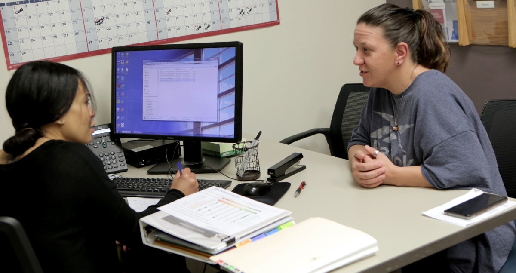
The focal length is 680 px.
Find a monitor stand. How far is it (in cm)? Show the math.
Position in the image: (191, 161)
Opposite edges: (147, 171), (229, 159)
Size in pixels = √((229 - 147)² + (171 - 159)²) = 83 px
Physical size ≈ 27.4 cm
Distance = focal length × physical size / size in pixels = 680 × 27.4 / 83 = 224.5 cm
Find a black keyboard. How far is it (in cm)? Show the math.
Position in the image: (157, 186)
Opposite edges: (116, 187), (230, 183)
Size in pixels = √((230 - 116)² + (187 - 183)²) = 114 px
Physical size ≈ 33.6 cm
Distance = focal length × physical size / size in pixels = 680 × 33.6 / 114 = 200.4 cm
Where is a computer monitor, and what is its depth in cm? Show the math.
Position in the image: (179, 97)
Opposite edges: (112, 80), (241, 114)
Size in pixels = √((241 - 112)² + (114 - 80)²) = 133 px
Physical size ≈ 42.5 cm
Distance = focal length × physical size / size in pixels = 680 × 42.5 / 133 = 217.3 cm
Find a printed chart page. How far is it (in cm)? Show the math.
Position in the image: (222, 211)
Opposite edges: (159, 207), (289, 214)
Size in pixels = √((289 - 159)² + (214 - 207)²) = 130 px
Physical size ≈ 31.7 cm
Distance = focal length × physical size / size in pixels = 680 × 31.7 / 130 = 165.8 cm
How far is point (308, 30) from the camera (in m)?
2.854
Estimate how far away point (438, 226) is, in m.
1.645
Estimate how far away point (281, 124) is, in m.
2.860
